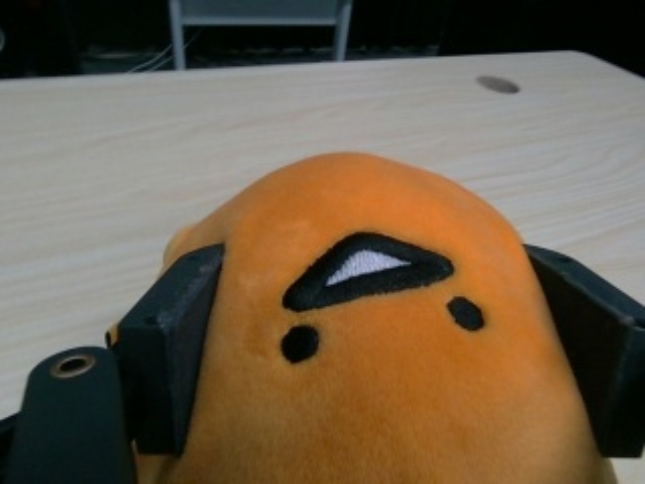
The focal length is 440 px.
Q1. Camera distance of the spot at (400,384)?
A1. Depth: 2.5 inches.

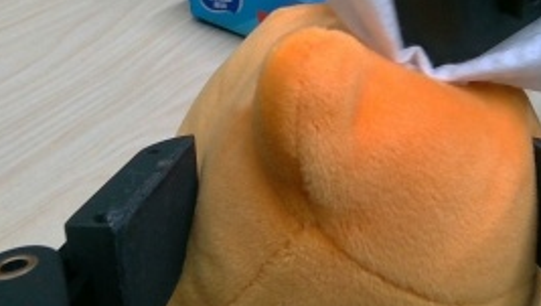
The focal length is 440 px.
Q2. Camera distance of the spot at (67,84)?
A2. Depth: 10.7 inches.

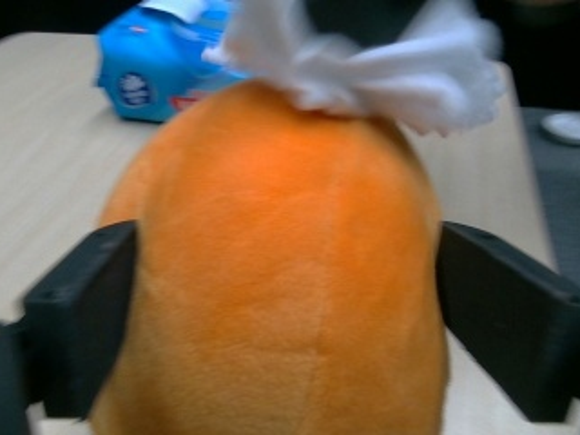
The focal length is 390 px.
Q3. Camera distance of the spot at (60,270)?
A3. Depth: 2.5 inches.

